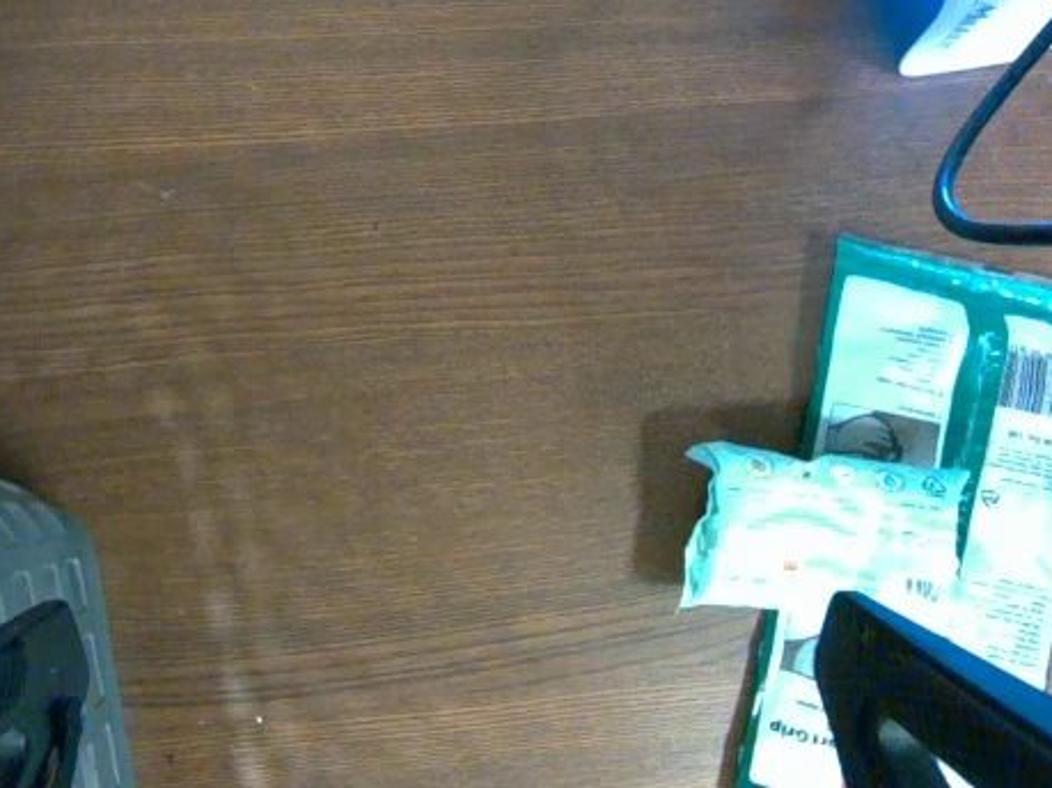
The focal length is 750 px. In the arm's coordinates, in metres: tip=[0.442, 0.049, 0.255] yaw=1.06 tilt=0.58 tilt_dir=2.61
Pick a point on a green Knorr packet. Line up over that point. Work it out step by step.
Green Knorr packet: pixel (966, 344)
Going straight down, the gripper lands at: (445, 516)
Offset right in the image ≈ 0.249 m
Offset up in the image ≈ 0.085 m
Image right, in the arm's axes = (cos(yaw), sin(yaw)) = (cos(1.06), sin(1.06)) = (0.489, 0.872)
Image up, in the arm's axes = (-sin(yaw), cos(yaw)) = (-0.872, 0.489)
Move = offset right · image right + offset up · image up = 0.249 · (0.489, 0.872) + 0.085 · (-0.872, 0.489) = (0.048, 0.259) m
New position = tip + move = (0.442, 0.049) + (0.048, 0.259) = (0.490, 0.308) m
Distance to move = √(0.048² + 0.259²) = 0.263 m
Lined up to begin with (within 0.02 m)? 0.263 ≥ 0.02, so no
